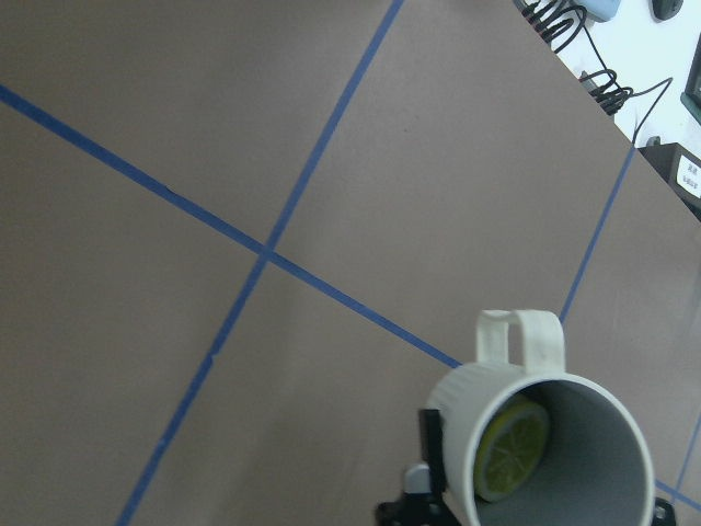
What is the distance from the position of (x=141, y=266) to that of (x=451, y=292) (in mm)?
330

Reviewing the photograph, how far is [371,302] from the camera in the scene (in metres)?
0.530

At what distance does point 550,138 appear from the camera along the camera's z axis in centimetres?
64.2

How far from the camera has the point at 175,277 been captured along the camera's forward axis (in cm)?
43.4

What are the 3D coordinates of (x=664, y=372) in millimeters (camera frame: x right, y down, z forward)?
(490, 166, 794)

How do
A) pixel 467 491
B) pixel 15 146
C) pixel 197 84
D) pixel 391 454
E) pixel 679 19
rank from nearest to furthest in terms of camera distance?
pixel 467 491
pixel 15 146
pixel 197 84
pixel 391 454
pixel 679 19

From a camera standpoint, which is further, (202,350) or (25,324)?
(202,350)

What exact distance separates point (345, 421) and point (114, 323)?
24.3cm

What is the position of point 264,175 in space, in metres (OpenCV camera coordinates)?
(-0.079, -0.083, 0.467)

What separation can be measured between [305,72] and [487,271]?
1.001 ft

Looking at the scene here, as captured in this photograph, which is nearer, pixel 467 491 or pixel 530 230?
pixel 467 491

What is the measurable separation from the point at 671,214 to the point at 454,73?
0.456m

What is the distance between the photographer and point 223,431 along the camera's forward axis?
1.515 ft

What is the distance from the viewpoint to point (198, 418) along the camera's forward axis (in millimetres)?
450

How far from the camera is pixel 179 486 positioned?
0.445 m

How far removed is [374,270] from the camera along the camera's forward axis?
1.736ft

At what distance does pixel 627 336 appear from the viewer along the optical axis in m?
0.741

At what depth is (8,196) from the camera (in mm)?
374

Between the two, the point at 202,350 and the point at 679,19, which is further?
the point at 679,19

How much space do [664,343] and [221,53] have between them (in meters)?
0.755

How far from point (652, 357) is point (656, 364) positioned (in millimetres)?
16

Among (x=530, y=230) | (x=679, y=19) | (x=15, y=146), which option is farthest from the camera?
(x=679, y=19)

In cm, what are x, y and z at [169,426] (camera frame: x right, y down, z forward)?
(-15.6, 13.8, 43.9)
